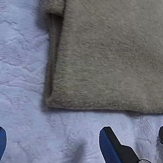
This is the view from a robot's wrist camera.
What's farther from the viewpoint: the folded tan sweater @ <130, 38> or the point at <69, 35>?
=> the folded tan sweater @ <130, 38>
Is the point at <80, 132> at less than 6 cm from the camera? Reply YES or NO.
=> NO
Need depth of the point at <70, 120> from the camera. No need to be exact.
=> 14 cm
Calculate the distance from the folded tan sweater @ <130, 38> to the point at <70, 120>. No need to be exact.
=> 12 cm
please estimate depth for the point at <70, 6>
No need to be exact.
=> 15 cm
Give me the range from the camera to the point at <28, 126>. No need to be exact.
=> 13 cm
